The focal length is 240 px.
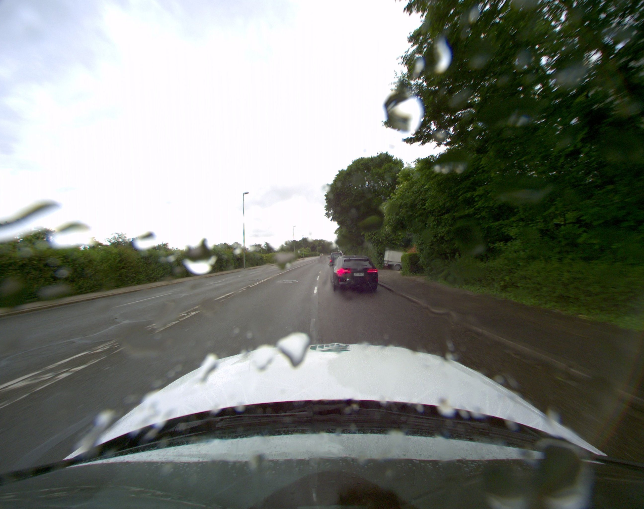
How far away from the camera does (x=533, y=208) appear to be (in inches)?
239

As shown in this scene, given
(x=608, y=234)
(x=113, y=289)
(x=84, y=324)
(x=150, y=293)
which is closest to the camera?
(x=608, y=234)

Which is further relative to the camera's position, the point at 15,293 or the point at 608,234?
the point at 15,293

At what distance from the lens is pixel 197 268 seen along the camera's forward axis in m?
22.9

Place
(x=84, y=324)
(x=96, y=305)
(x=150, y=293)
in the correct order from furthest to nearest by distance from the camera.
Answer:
1. (x=150, y=293)
2. (x=96, y=305)
3. (x=84, y=324)

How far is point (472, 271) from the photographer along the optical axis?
820cm

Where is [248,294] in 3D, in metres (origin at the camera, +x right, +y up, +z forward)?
(-3.08, -1.62, 9.54)

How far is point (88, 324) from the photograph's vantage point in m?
5.89

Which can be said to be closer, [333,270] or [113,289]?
[333,270]

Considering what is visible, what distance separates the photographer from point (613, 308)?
177 inches

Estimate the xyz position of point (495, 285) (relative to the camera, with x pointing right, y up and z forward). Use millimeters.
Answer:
(4956, -927, 7071)

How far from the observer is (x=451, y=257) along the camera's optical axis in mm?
10496

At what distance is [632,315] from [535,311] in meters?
1.37

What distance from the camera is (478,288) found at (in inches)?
313

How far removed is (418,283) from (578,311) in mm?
5880

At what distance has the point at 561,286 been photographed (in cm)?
512

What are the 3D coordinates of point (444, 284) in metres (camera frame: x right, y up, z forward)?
(4.72, -1.26, 9.62)

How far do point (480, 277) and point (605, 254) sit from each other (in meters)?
2.93

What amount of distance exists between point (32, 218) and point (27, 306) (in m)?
86.4

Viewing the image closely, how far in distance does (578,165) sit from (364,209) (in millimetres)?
22410

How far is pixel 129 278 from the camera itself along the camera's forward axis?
1530cm

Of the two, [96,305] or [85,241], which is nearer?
[96,305]

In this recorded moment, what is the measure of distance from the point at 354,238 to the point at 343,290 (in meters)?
29.2
